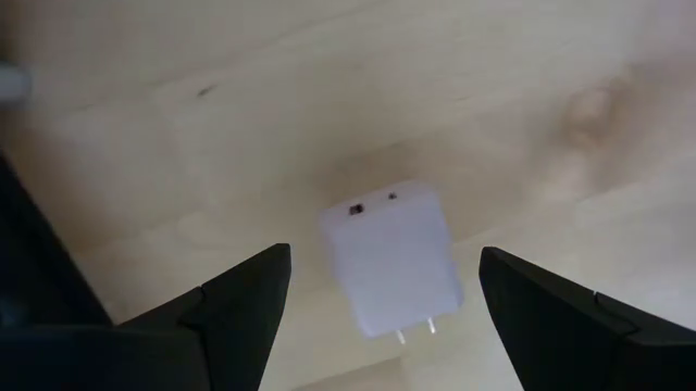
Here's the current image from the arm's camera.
the spot at column 333, row 196 depth estimate (millimeters): 138
the white plug seen at column 394, row 257 observed depth (millimeters): 119
camera-to-spot at column 160, row 180 distance (millimeters): 131
